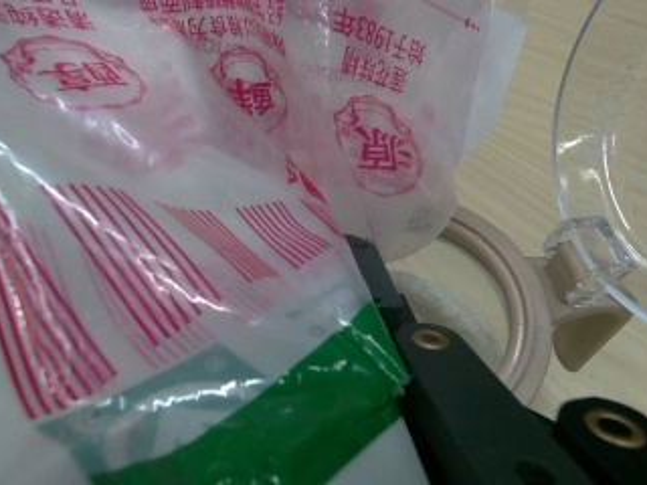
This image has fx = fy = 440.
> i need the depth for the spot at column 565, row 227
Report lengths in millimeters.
119 millimeters
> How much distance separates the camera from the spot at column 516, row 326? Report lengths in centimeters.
12.2 centimeters
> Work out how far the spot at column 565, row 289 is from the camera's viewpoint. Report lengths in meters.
0.125 meters
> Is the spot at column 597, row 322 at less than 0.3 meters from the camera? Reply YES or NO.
YES
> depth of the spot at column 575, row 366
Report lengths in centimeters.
17.6 centimeters
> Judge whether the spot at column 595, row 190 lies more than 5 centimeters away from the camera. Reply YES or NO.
YES
